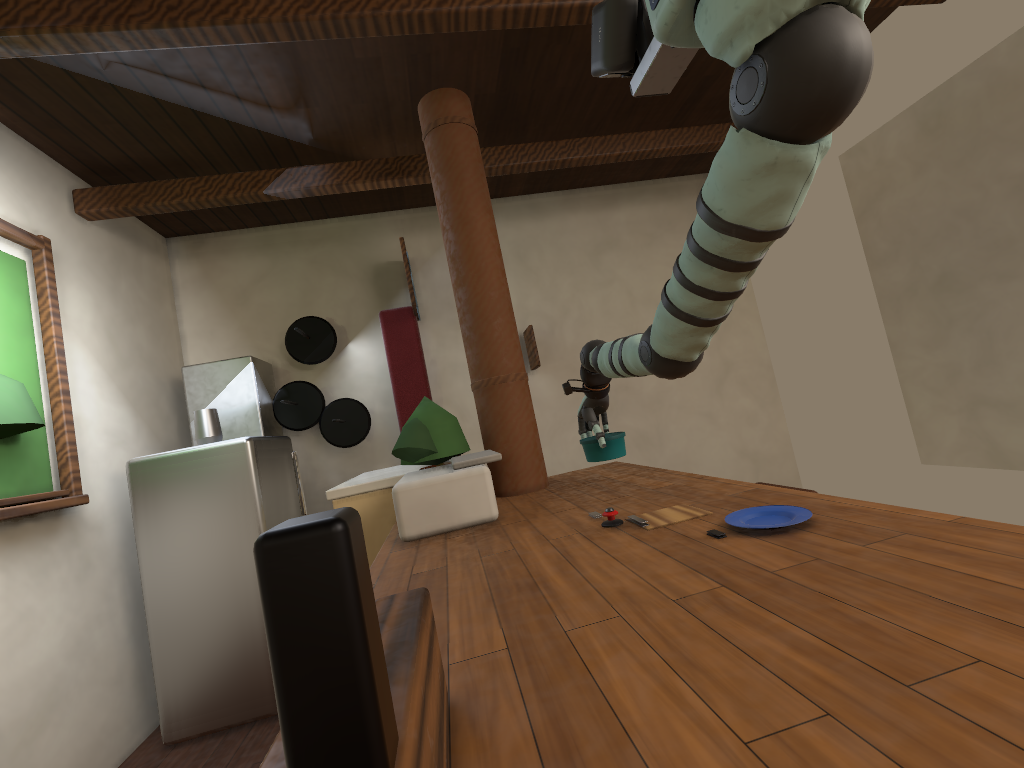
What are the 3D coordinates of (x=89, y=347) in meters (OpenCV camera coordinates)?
(-2.438, -0.211, 2.638)

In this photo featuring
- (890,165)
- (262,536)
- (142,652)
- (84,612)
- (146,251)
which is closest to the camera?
(262,536)

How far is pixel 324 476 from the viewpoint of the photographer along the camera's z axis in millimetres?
3676

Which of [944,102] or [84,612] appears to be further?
[944,102]

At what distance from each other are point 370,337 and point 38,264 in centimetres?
196.1

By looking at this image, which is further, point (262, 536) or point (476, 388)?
point (476, 388)

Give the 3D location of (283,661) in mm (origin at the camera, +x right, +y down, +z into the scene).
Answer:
(-140, 170, 281)

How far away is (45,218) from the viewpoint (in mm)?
2494

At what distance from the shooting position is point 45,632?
6.710 ft

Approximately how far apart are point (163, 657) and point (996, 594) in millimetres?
3273

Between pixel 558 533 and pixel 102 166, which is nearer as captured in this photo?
pixel 558 533

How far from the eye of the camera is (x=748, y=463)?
13.858ft

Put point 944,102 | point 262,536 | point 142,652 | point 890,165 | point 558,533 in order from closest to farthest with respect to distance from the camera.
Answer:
point 262,536
point 558,533
point 142,652
point 944,102
point 890,165

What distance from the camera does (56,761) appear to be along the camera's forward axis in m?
1.984

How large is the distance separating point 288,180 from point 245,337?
4.646 feet

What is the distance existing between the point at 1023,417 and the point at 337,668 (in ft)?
18.843

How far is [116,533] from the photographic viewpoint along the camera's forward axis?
257.5 centimetres

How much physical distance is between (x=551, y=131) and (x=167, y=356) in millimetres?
3286

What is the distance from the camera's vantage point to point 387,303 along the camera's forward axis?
3.898m

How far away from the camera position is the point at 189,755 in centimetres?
226.9

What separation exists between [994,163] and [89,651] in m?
6.992

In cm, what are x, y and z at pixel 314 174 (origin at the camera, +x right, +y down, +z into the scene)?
(-127.1, -134.9, 294.3)

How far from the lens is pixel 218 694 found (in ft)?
7.946
